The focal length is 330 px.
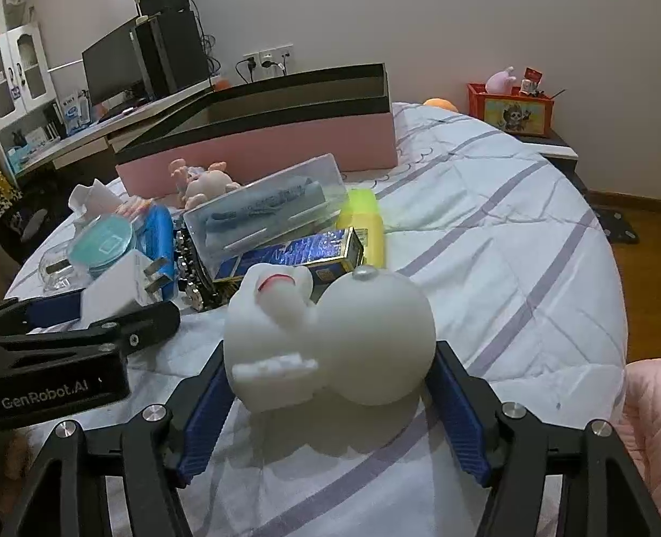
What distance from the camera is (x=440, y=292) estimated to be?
144 millimetres

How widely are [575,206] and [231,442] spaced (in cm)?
23.9

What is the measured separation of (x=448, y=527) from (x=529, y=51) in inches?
60.61

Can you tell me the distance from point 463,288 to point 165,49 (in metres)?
1.418

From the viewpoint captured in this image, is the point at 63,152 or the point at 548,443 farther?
the point at 63,152

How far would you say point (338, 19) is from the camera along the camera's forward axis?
1.080 m

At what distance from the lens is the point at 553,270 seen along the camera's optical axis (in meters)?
0.139

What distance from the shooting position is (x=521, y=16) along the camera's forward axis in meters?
0.876

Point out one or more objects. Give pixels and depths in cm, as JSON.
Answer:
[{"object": "quilt", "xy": [501, 239], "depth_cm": 16.4}, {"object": "white toy", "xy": [334, 341], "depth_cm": 9.2}]

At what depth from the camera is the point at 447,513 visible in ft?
0.245

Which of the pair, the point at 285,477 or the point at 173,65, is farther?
the point at 173,65

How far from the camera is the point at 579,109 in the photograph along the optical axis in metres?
1.045

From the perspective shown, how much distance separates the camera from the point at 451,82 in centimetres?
116.5

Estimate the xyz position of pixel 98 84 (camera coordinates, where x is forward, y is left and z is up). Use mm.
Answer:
(1264, 1269, 997)

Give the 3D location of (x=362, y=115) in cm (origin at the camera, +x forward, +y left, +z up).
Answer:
(23.0, -2.4, 11.5)

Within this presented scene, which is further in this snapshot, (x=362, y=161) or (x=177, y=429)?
(x=362, y=161)

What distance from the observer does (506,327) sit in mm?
122

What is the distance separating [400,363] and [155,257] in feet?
0.538
